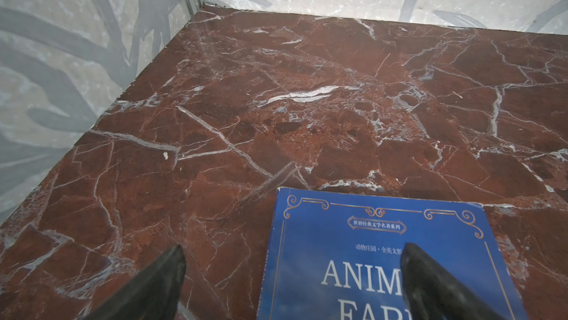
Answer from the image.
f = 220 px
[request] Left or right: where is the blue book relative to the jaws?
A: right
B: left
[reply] A: right
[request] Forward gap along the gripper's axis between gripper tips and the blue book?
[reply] 2.2 cm
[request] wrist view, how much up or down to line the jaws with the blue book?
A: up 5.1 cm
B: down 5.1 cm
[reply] B: down 5.1 cm
